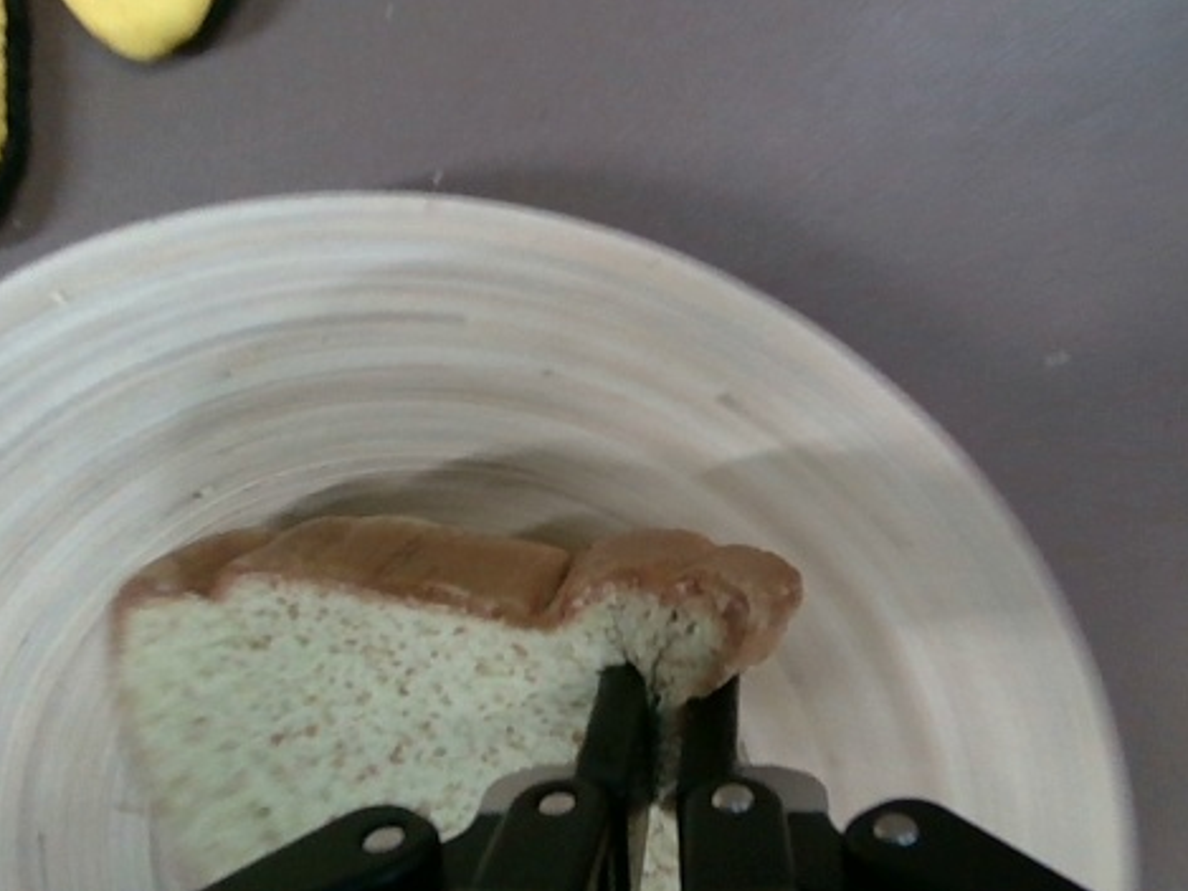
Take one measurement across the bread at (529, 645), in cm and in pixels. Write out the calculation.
Real size: about 12.0 cm
Endpoints: (125, 725), (798, 592)
Size in pixels = sqrt((798 - 125)^2 + (725 - 592)^2) = 686 px
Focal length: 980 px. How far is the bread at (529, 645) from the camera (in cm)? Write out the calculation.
Distance from the camera = focal length * real size / size in pixels = 980 * 12.0 / 686 = 17.1 cm
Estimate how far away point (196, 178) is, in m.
0.213
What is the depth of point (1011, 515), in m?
0.234
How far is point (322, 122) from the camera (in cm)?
21.3
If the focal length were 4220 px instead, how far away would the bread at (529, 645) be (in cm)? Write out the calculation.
Distance from the camera = focal length * real size / size in pixels = 4220 * 12.0 / 686 = 73.8 cm
